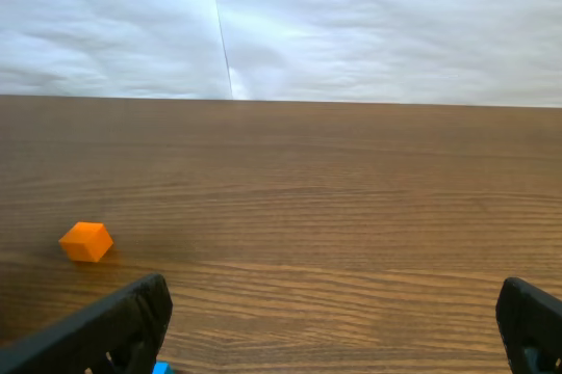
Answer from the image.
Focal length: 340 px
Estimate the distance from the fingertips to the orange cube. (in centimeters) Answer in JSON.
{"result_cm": 31}
